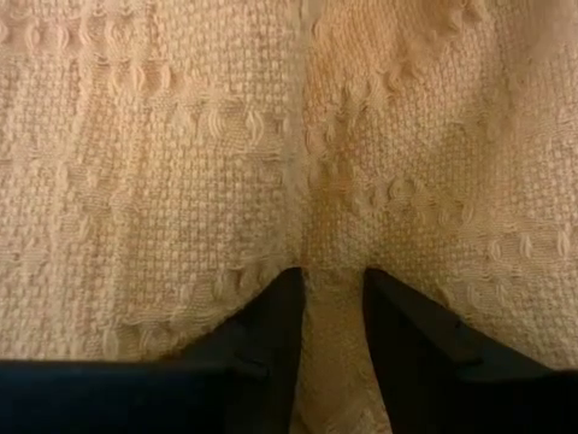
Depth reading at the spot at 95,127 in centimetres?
About 9.7 centimeters.
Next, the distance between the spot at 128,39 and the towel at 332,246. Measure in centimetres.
About 7.5 centimeters apart.
